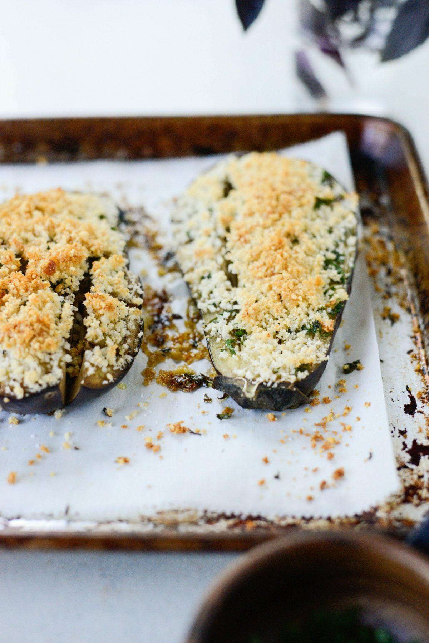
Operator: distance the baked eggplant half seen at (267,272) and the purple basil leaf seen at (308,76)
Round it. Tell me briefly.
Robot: About 20 centimeters, straight-line.
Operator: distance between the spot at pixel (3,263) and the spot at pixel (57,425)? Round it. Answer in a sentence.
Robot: They're about 8 centimeters apart.
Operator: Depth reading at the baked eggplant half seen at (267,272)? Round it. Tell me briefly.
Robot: Roughly 44 centimeters.
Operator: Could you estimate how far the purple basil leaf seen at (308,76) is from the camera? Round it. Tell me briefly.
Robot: Roughly 58 centimeters from the viewpoint.
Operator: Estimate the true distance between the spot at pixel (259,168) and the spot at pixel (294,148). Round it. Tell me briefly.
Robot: roughly 6 centimeters
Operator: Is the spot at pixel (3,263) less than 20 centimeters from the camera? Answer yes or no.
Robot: no
